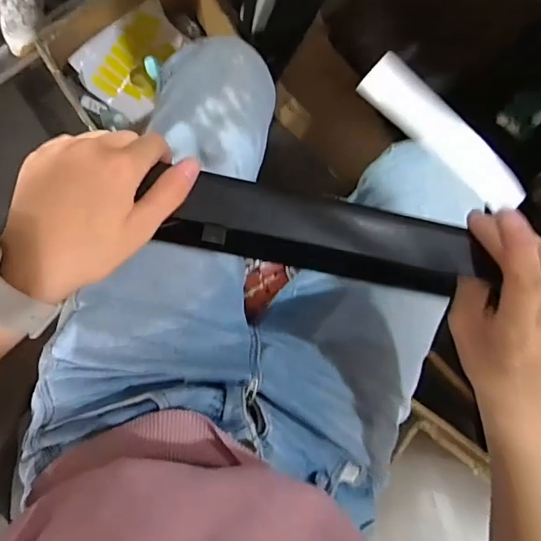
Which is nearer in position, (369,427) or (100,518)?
(100,518)

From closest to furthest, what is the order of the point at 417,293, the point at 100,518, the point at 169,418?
the point at 100,518 < the point at 169,418 < the point at 417,293

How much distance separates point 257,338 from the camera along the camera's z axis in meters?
0.49

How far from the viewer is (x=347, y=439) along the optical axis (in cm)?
46.4

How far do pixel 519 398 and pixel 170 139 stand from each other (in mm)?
348

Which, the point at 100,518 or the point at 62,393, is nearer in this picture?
the point at 100,518

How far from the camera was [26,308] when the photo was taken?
245mm

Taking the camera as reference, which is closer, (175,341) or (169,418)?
(169,418)

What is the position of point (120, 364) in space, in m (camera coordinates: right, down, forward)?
(-0.137, 0.084, 0.427)

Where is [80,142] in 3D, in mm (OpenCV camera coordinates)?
(-112, -75, 260)

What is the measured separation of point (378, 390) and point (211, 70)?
0.35 m

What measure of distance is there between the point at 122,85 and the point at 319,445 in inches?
32.52

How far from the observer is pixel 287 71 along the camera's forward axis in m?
0.81

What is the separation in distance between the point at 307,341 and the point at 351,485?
127 mm

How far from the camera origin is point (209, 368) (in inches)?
17.05

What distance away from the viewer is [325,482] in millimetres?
427

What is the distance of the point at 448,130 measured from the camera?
0.27 metres

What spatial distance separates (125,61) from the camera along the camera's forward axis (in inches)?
36.57

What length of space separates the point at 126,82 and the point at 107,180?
801 mm

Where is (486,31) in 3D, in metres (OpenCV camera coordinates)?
(0.368, -0.409, 0.793)

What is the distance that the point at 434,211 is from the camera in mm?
483

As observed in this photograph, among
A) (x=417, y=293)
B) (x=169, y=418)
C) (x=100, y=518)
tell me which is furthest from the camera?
(x=417, y=293)

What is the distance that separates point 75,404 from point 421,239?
1.059 feet
